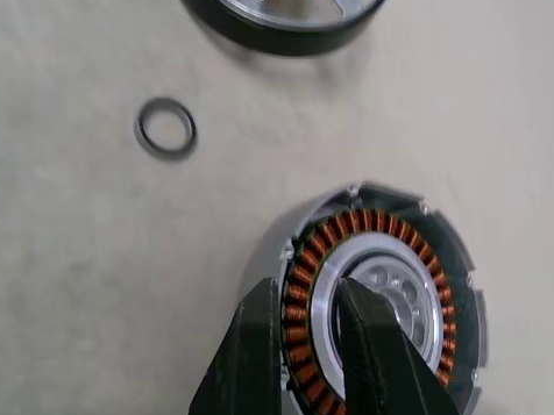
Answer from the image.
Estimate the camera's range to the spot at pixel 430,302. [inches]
5.4 inches
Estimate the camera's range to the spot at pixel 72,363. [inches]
4.5 inches
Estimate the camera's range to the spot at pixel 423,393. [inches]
2.7 inches
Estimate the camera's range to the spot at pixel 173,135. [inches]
5.8 inches
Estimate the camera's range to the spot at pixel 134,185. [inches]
5.4 inches
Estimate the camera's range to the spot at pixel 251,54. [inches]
6.8 inches
